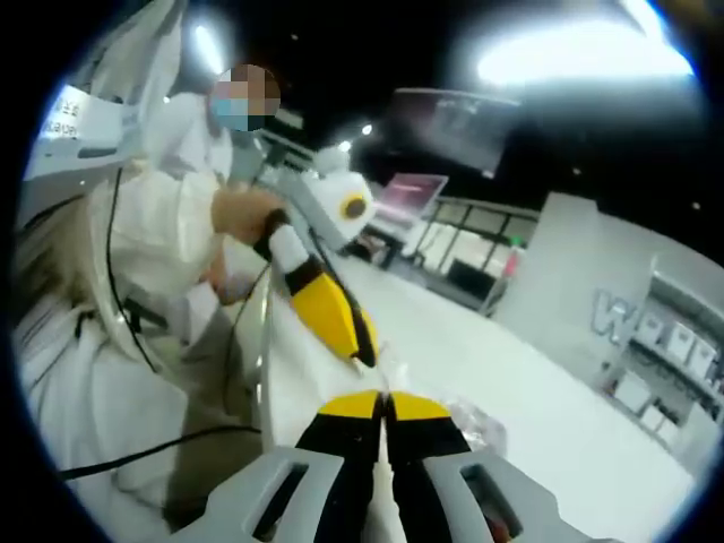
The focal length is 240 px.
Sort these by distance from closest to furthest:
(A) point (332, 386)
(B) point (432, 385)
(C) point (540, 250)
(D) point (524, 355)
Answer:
(A) point (332, 386) → (B) point (432, 385) → (D) point (524, 355) → (C) point (540, 250)

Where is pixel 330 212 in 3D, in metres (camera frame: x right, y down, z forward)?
(-0.043, -0.064, 0.219)

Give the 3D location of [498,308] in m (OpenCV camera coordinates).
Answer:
(1.534, 0.360, 2.733)

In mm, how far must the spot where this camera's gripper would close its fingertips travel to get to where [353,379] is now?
53

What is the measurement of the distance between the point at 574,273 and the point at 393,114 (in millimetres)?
2528

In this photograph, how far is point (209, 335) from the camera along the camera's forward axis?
1.614 feet

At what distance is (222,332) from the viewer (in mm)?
539

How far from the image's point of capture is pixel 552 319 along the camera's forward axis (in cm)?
209.4

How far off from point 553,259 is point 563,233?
379 millimetres

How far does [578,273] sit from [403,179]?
241.2 cm

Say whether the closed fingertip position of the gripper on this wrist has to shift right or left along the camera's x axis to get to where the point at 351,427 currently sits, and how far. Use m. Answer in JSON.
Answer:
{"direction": "left", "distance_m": 0.020}

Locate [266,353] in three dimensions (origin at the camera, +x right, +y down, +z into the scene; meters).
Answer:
(-0.076, 0.051, 0.148)

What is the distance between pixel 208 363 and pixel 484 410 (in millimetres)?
624

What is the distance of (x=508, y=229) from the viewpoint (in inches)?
136.45

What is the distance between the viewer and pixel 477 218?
4.06 meters

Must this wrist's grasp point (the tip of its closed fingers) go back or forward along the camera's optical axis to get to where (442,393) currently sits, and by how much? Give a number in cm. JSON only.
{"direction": "forward", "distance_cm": 8.0}

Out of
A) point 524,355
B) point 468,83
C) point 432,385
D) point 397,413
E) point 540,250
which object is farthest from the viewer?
point 540,250

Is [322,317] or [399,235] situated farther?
[399,235]

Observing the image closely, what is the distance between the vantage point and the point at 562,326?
1967 mm

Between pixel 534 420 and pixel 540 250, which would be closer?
pixel 534 420

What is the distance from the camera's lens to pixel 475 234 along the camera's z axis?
4.01 m

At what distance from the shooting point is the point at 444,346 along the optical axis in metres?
0.35

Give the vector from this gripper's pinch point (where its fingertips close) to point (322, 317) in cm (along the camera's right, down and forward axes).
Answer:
(-4.6, -3.1, 2.4)

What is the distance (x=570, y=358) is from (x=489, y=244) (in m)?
2.40

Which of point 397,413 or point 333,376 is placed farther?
point 333,376

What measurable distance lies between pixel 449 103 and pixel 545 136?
88.24 inches

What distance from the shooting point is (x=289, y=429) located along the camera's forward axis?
0.313ft
